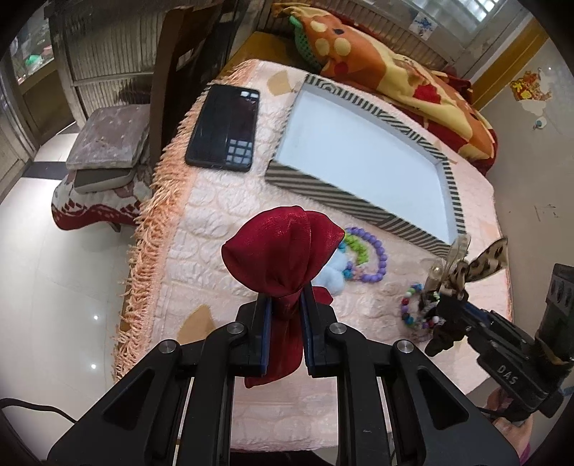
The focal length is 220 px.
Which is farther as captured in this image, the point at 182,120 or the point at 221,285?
the point at 182,120

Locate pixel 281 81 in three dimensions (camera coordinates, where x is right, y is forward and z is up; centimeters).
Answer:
(-0.5, 30.6, 25.4)

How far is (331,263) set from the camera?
0.192 m

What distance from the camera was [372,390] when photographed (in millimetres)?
48

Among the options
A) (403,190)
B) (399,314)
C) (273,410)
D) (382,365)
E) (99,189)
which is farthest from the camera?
(99,189)

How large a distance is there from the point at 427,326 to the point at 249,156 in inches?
11.74

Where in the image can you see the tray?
(323,179)

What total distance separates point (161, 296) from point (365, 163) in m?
0.303

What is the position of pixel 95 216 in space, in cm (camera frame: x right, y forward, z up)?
(-66.0, 56.6, 6.2)

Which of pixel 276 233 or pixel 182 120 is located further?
pixel 182 120

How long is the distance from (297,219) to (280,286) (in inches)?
1.22

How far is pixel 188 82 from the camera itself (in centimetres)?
39.7

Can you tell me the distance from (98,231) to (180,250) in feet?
3.329

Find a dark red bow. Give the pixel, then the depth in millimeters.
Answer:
(283, 251), 92 millimeters

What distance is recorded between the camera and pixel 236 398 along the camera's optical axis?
0.498 ft

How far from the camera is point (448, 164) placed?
338mm

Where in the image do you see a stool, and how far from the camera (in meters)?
(107, 143), 0.452 meters

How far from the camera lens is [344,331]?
0.246 feet

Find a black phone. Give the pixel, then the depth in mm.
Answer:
(224, 129), 237 mm

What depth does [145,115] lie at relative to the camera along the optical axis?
52.0 cm

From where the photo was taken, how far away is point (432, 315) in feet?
0.719
